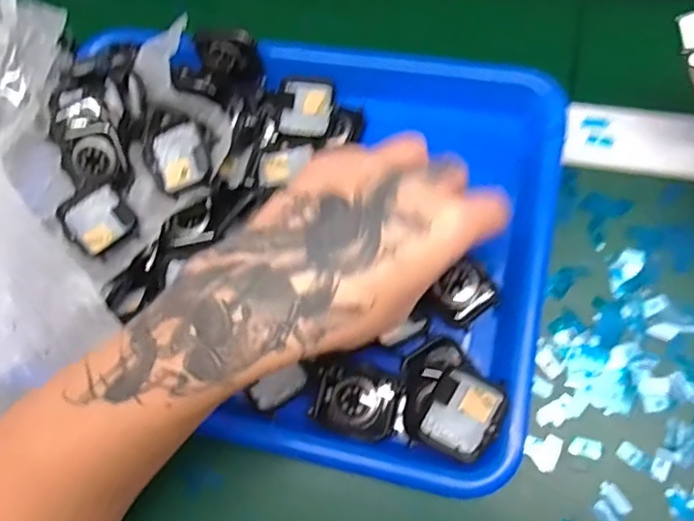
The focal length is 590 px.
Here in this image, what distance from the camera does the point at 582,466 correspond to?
31.0cm

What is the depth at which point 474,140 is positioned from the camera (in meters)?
0.373

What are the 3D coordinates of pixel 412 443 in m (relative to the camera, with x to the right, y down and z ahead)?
(0.035, 0.097, 0.312)

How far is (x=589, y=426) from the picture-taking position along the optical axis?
1.041ft

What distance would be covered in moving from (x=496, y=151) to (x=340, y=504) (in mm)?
229

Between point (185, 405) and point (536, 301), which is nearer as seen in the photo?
point (185, 405)

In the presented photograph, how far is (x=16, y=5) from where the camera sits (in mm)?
373

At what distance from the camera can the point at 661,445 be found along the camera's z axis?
0.309m

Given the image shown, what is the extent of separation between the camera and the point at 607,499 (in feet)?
0.998

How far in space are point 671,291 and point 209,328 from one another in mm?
262

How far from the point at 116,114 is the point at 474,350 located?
26.3 centimetres

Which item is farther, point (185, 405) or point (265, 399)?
point (265, 399)

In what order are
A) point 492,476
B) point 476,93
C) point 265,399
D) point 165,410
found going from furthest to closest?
point 476,93, point 265,399, point 492,476, point 165,410

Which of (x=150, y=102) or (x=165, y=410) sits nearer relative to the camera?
(x=165, y=410)

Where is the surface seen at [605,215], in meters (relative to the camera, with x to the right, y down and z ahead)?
(0.155, -0.027, 0.353)

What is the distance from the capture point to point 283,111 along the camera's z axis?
383 millimetres

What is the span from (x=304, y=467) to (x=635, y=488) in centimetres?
17.5

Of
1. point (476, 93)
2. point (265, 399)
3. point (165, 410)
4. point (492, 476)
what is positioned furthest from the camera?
point (476, 93)

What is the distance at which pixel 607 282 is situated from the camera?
0.341 meters

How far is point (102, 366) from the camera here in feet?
0.775

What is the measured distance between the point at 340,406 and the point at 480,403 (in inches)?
2.91

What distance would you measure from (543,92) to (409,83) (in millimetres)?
82

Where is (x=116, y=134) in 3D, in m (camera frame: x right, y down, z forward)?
(-0.141, -0.077, 0.359)
